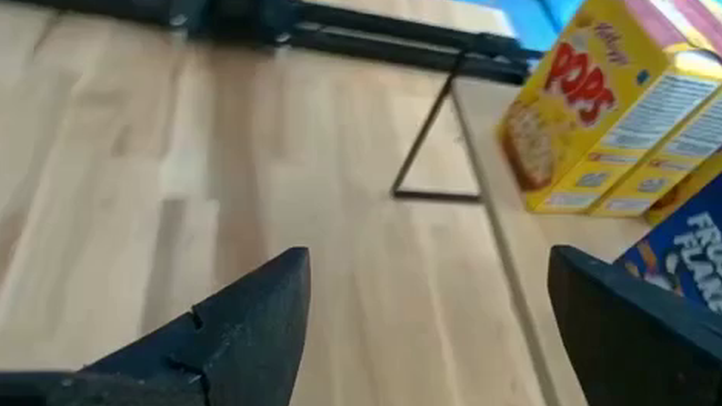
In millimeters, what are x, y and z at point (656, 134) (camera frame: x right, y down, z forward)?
(156, -36, 252)

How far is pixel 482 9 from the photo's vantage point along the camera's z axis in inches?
29.51

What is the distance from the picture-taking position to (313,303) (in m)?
0.395

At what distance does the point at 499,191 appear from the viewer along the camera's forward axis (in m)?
0.311

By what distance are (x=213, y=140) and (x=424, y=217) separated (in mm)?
209

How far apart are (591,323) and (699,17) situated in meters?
0.235

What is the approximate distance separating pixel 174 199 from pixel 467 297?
0.261 meters

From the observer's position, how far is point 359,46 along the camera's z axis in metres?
0.592

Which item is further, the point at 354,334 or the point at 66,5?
the point at 66,5

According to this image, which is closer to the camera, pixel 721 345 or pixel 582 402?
pixel 721 345

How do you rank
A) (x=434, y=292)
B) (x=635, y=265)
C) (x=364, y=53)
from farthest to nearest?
(x=364, y=53)
(x=434, y=292)
(x=635, y=265)

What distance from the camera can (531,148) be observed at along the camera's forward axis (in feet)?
0.994

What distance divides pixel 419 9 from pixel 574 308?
2.190ft

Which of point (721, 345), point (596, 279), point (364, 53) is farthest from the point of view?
point (364, 53)

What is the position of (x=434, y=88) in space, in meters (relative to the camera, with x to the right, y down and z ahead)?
(0.092, -0.141, 0.605)

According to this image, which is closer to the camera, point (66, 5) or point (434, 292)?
point (434, 292)

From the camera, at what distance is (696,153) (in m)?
0.269

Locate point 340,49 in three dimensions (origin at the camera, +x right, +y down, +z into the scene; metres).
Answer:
(-0.023, -0.183, 0.588)

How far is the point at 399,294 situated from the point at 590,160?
20.6cm

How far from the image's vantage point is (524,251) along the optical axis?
0.939ft

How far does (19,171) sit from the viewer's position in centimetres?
39.6

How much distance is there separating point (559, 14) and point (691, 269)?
2.983 meters

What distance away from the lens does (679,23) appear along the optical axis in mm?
228
